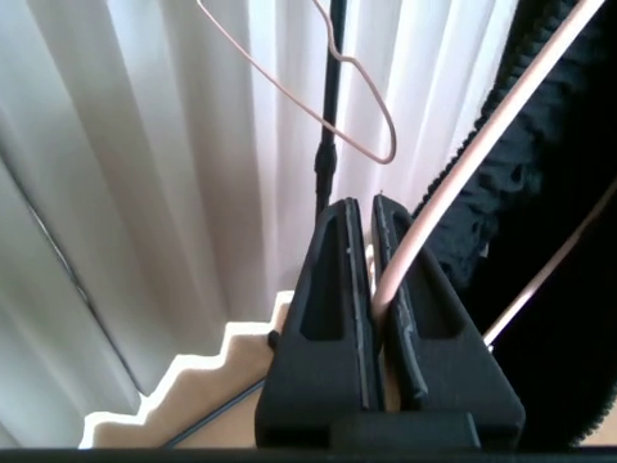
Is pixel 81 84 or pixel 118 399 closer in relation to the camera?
pixel 81 84

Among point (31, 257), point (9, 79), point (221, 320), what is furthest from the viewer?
point (221, 320)

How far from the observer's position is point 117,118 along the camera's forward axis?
0.65 metres

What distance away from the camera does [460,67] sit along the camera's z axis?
1.10 m

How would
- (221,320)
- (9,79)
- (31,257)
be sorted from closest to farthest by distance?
(9,79), (31,257), (221,320)

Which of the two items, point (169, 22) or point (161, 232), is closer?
point (169, 22)

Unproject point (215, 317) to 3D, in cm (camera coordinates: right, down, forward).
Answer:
(-24.2, 22.4, 111.0)

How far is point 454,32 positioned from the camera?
3.263 ft

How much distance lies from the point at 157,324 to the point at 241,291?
0.21m

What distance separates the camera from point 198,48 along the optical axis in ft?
2.13

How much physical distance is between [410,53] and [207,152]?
0.52 m

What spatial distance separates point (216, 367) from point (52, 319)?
0.54 m

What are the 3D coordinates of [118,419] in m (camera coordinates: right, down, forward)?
(-0.497, 0.497, 1.123)

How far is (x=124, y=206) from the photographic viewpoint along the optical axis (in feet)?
2.46

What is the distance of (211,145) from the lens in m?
0.77

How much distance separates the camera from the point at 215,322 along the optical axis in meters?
1.12

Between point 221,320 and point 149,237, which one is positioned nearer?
point 149,237

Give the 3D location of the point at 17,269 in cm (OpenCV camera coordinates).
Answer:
(-47.6, 6.2, 70.8)

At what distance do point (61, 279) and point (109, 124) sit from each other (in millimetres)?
310

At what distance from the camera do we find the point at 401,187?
4.216ft

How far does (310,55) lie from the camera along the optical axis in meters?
0.79

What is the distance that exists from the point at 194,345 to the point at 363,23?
34.90 inches

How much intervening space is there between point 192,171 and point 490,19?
85.1 cm
